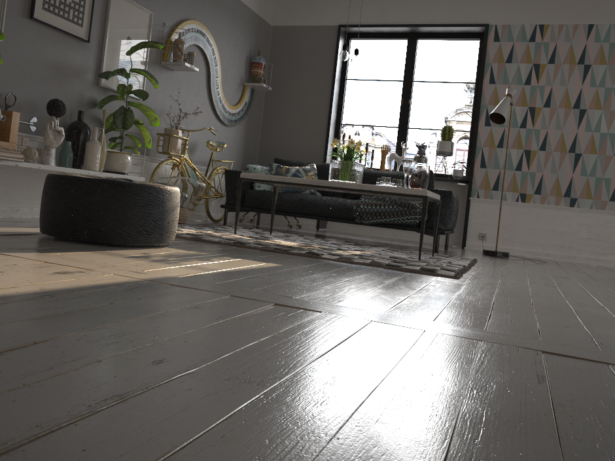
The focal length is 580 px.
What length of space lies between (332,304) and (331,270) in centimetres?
102

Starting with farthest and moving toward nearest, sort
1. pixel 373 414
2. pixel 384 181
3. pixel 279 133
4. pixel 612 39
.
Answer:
pixel 279 133 → pixel 612 39 → pixel 384 181 → pixel 373 414

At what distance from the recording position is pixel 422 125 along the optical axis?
3752 centimetres

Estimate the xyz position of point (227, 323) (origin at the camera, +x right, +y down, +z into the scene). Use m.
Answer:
(-0.21, 0.24, 1.52)

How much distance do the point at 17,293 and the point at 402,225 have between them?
409 cm

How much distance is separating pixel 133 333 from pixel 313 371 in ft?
1.38

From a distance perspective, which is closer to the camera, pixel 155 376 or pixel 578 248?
pixel 155 376

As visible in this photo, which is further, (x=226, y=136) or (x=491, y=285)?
(x=226, y=136)

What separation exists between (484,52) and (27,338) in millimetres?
6458

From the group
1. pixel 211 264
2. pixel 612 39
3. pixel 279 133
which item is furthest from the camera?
pixel 279 133

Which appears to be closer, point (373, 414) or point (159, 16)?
point (373, 414)

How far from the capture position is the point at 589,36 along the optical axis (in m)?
6.27

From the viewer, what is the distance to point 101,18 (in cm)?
458

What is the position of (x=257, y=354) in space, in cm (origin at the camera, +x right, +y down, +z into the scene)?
(-11, 26, 125)

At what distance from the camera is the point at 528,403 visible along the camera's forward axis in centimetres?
111

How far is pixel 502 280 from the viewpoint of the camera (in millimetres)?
3459

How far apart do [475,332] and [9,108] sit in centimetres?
349

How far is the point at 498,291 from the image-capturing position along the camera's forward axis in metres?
2.89

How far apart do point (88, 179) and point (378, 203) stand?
307cm

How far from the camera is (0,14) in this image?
12.1 ft

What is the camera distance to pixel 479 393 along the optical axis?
1.14 meters

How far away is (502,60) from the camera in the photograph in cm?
658

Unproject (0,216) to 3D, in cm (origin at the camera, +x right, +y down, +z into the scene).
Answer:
(-209, -10, 391)
